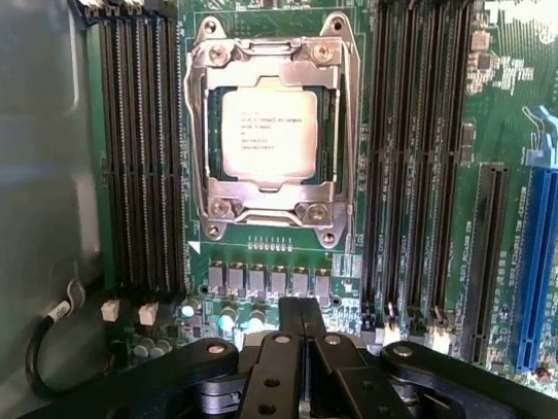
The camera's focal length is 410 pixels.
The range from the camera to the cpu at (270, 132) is 18.0 cm.
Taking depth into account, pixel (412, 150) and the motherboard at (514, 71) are 5.1 cm apart.
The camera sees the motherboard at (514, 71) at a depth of 16.7 cm.
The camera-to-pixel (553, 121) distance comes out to 15.5 cm.
